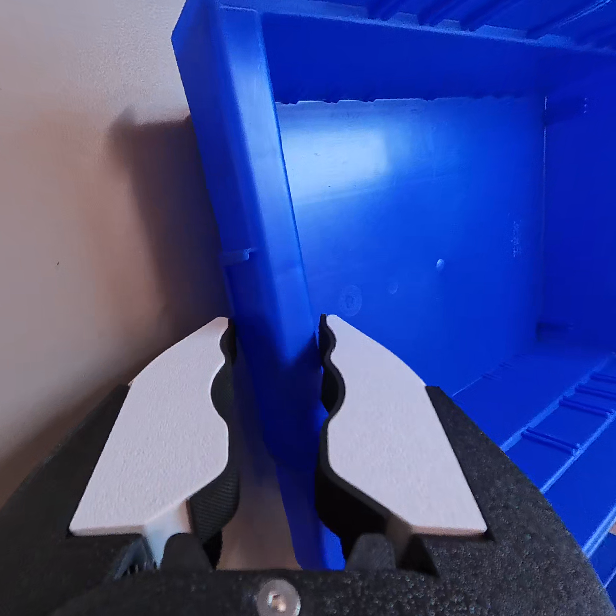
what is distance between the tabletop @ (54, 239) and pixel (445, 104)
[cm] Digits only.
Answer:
21.0
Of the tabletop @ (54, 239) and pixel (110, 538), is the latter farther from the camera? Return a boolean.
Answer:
False
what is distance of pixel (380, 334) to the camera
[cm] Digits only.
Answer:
20.7
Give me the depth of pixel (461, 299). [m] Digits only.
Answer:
0.251
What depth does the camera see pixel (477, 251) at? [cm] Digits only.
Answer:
25.7
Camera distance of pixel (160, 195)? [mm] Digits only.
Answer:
137
